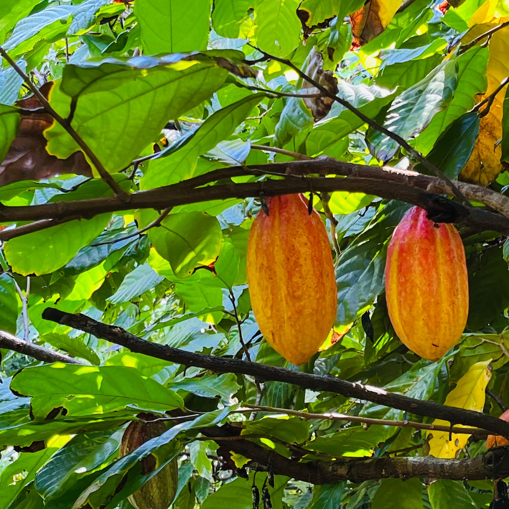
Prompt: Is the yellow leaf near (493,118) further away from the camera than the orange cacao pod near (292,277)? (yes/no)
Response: yes

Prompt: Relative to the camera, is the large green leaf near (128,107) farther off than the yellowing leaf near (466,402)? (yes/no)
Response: no

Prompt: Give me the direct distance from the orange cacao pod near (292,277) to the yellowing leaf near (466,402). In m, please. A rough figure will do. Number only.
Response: 0.39

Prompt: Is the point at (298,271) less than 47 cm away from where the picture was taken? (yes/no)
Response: no

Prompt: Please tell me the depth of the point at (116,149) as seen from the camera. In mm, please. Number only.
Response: 899

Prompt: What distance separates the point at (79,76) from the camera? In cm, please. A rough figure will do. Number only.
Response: 81

